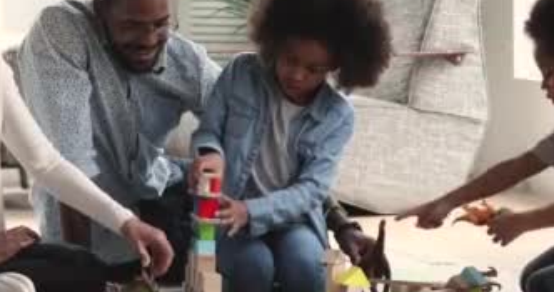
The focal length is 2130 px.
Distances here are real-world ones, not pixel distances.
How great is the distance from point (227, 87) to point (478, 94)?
2211mm

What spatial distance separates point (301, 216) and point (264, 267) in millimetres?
162

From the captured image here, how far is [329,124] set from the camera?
4.75 meters

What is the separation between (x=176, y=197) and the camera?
16.1ft

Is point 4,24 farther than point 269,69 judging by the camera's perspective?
Yes

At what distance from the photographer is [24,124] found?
4511mm

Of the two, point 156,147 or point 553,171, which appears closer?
point 156,147

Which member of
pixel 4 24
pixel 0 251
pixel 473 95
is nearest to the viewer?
pixel 0 251

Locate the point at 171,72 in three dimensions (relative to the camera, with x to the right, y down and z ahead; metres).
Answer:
(-0.24, -0.17, 4.87)

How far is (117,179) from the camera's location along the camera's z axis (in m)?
4.86

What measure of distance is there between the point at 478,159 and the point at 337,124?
135 inches

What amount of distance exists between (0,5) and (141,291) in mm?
3878

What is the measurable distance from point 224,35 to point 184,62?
3.43 metres

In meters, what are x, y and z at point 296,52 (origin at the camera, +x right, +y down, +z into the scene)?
(0.04, -0.20, 4.64)

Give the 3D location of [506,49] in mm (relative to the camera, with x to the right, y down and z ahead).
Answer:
(842, -356, 7840)

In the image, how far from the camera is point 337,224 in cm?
488

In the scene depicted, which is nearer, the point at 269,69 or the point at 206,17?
the point at 269,69

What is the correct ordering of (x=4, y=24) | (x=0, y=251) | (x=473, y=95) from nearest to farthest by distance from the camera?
(x=0, y=251) → (x=473, y=95) → (x=4, y=24)

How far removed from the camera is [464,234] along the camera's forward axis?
6.29m

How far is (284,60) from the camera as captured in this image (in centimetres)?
466

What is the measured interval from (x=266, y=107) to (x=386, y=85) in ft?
7.13

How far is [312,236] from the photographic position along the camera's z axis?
4.78 meters

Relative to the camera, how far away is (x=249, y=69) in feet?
15.6
